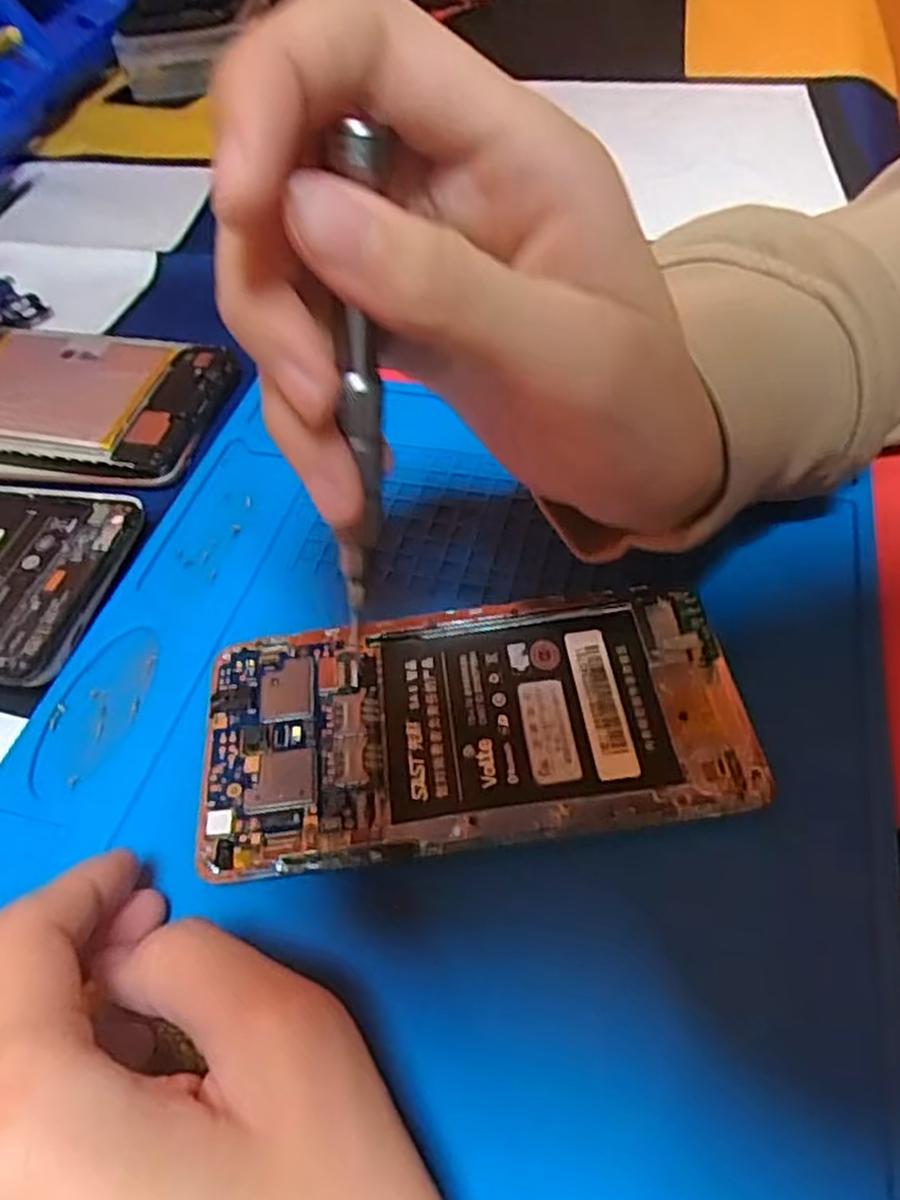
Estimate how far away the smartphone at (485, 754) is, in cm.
21.1
